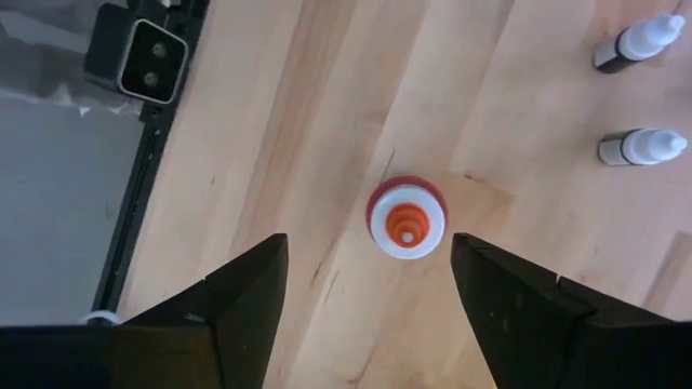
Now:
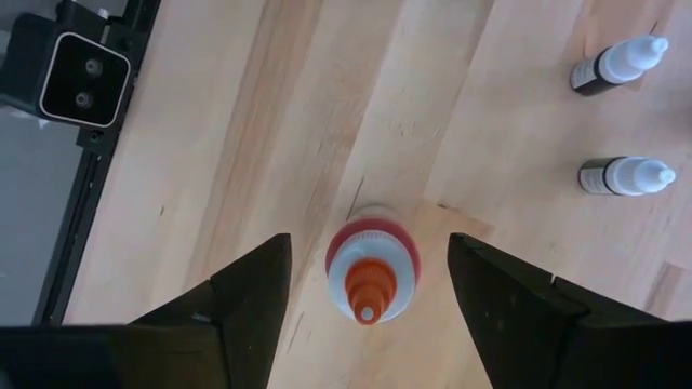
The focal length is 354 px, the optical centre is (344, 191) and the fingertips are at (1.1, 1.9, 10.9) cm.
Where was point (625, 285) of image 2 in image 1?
[640, 254]
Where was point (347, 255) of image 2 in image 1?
[384, 205]
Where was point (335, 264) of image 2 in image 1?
[375, 214]
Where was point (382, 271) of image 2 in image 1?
[418, 212]
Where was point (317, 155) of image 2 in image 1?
[352, 129]
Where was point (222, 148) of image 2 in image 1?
[266, 124]
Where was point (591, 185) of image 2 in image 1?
[610, 156]
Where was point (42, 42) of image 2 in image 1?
[121, 27]
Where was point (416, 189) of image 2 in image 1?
[444, 161]
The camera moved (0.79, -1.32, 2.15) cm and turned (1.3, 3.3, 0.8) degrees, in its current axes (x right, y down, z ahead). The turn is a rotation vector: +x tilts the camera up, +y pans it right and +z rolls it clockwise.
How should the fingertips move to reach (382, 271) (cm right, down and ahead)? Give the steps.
Match in image 1: (418, 212)
Lens distortion: small
Corrected for the turn = (418, 212) rotated by (-1.3, -3.3, -0.8) degrees = (397, 219)
Disparity in y = 219 - 271 = -52 px
Pixels from centre = 219 - 191 = 28 px
Depth = (focal length * move down - pixels from centre * move ahead) / disparity = (354 * (-1.32) - 28 * 2.15) / (-52) = (-467.28 - 60.2) / (-52) = -527.48 / (-52) = 10.1 cm
Right of the camera = (x - centre x) * depth / focal length = (382 - 344) * 10.1 / 354 = 1.1 cm
Down from the camera = (y - centre y) * depth / focal length = (271 - 191) * 10.1 / 354 = 2.3 cm
Offset = (right, down, depth) - fingertips = (1.1, 2.3, 10.1) - (1.1, 1.9, 10.9) = (0.0, 0.4, -0.8) cm
If I closed now, would that point be between the fingertips? yes
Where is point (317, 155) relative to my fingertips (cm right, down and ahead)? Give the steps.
Match in image 1: (352, 129)
Lens distortion: small
Corrected for the turn = (352, 129) rotated by (-1.3, -3.3, -0.8) degrees = (331, 137)
Disparity in y = 137 - 155 = -18 px
Pixels from centre = 137 - 191 = -54 px
Depth = (focal length * move down - pixels from centre * move ahead) / disparity = (354 * (-1.32) - (-54) * 2.15) / (-18) = (-467.28 - (-116.1)) / (-18) = -351.18 / (-18) = 19.5 cm
Right of the camera = (x - centre x) * depth / focal length = (317 - 344) * 19.5 / 354 = -1.5 cm
Down from the camera = (y - centre y) * depth / focal length = (155 - 191) * 19.5 / 354 = -2.0 cm
Offset = (right, down, depth) - fingertips = (-1.5, -2.0, 19.5) - (1.1, 1.9, 10.9) = (-2.6, -3.9, 8.6) cm
If I closed now, would that point be between the fingertips? no
